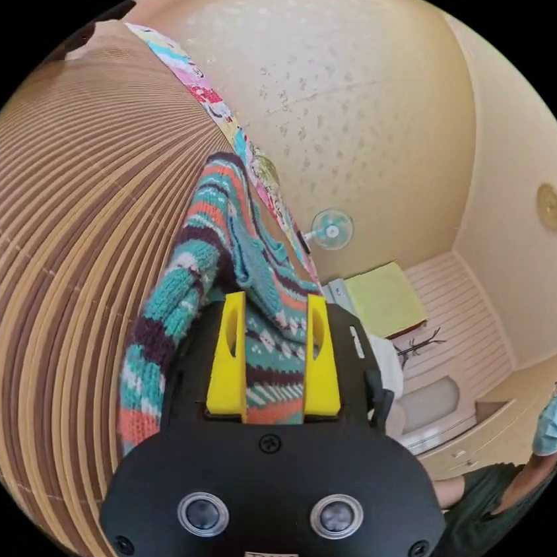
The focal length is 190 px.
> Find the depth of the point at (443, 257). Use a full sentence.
The distance from the camera to the point at (443, 257) is 2.83 m.
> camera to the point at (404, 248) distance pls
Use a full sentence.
From the viewpoint of this photo, the point at (404, 248) is 2.70 m away.
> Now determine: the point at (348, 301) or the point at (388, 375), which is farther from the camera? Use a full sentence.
Measured from the camera, the farther of the point at (348, 301) and the point at (388, 375) is the point at (348, 301).
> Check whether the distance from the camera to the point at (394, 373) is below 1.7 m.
Yes
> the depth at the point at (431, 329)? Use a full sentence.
The camera's distance to the point at (431, 329) comes out to 2.36 m.
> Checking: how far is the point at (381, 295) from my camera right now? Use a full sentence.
Seen from the camera, the point at (381, 295) lies at a depth of 2.73 m.
